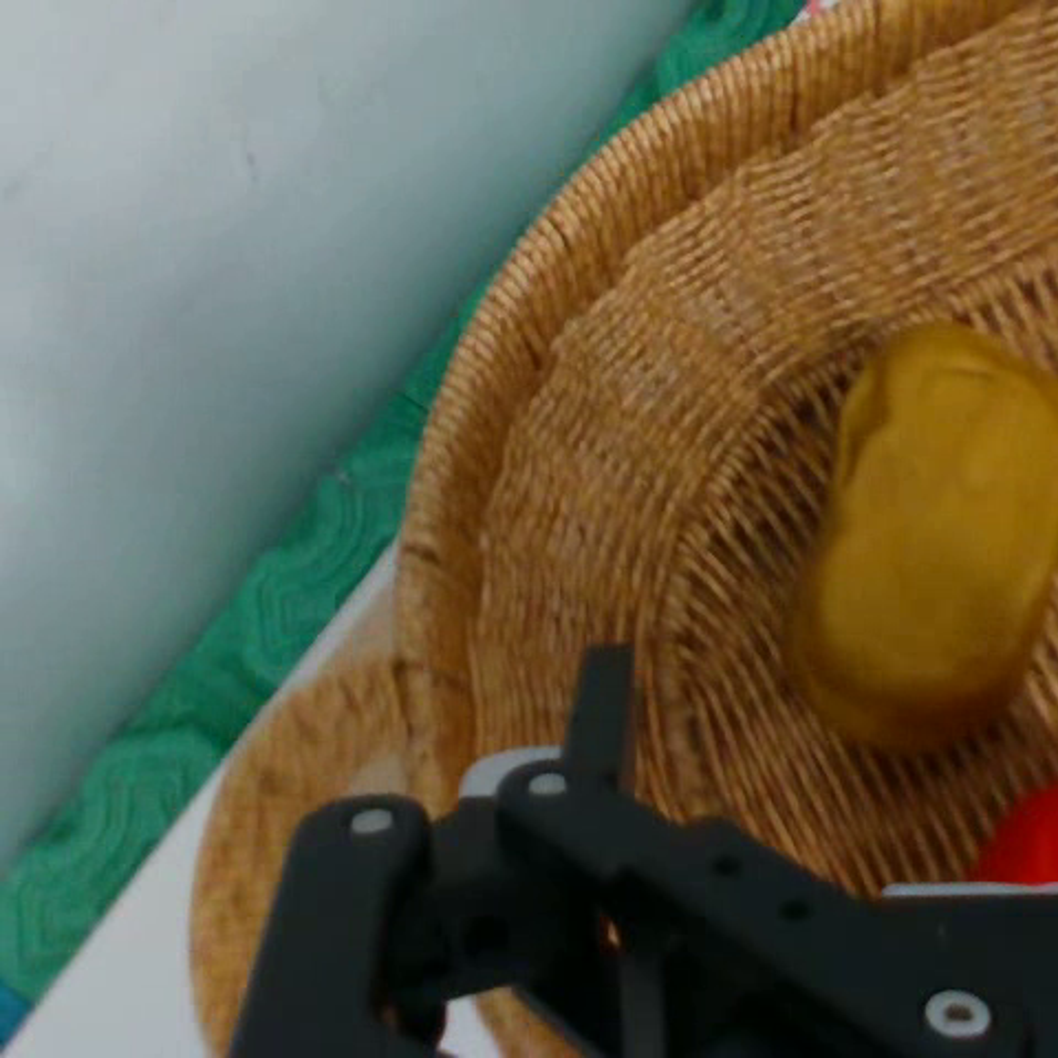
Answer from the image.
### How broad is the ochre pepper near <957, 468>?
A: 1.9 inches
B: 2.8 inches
A

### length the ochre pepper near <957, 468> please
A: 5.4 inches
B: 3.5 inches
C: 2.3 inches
B

